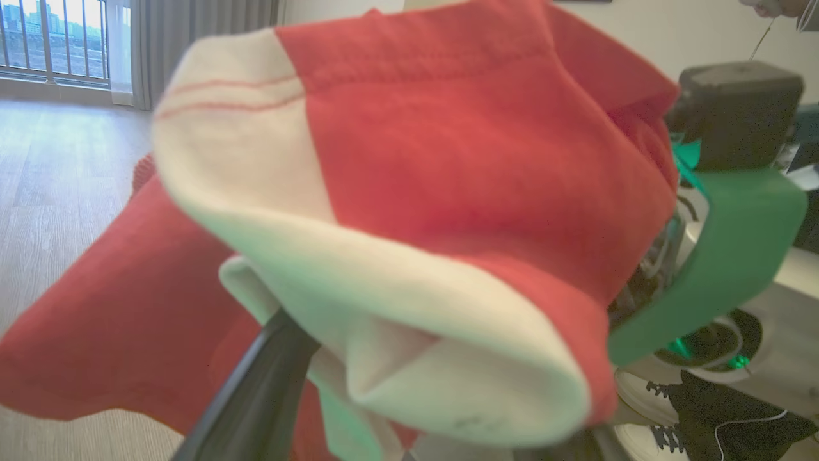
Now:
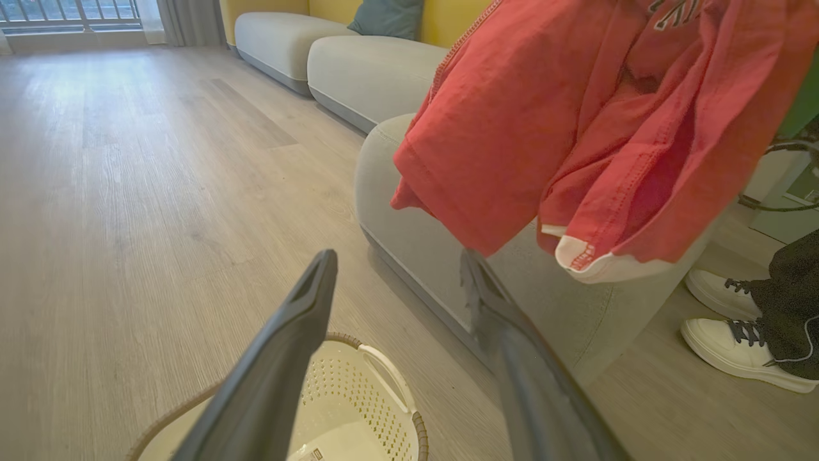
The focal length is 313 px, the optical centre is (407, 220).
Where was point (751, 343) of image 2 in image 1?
[672, 449]
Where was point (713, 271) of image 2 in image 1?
[636, 373]
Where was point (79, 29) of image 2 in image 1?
[41, 80]
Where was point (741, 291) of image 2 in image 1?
[660, 394]
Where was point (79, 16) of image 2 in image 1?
[45, 68]
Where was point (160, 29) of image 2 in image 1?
[128, 92]
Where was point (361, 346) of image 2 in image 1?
out of view
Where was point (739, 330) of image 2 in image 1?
[661, 435]
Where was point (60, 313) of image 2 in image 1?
out of view
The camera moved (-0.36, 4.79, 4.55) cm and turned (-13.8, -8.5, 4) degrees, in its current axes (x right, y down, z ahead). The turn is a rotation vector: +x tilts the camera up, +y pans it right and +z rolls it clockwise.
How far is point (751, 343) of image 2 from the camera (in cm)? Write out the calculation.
Same point in image 1: (672, 449)
Lens distortion: too large to triangulate
Depth ~ 60.4 cm
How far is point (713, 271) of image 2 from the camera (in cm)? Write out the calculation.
Same point in image 1: (636, 373)
Lens distortion: too large to triangulate
Depth ~ 90.4 cm
